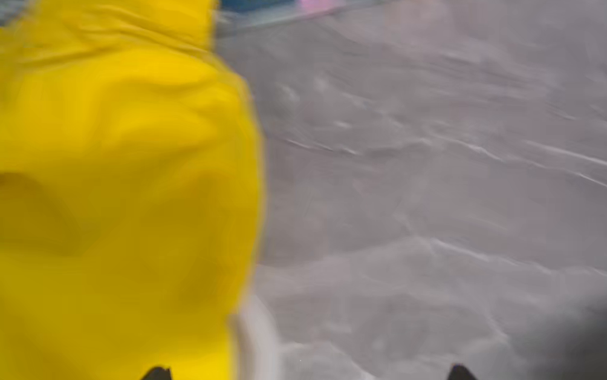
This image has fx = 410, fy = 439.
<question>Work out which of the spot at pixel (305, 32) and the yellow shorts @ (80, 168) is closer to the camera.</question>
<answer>the yellow shorts @ (80, 168)</answer>
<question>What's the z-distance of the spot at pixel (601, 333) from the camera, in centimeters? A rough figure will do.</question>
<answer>~30 cm</answer>
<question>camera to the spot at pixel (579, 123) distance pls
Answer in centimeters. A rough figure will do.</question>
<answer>~35 cm</answer>
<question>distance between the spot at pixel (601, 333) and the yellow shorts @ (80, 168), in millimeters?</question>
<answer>~363 mm</answer>
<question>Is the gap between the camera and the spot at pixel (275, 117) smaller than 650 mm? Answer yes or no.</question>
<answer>yes</answer>
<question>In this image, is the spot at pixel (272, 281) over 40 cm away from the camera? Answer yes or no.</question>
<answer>no</answer>
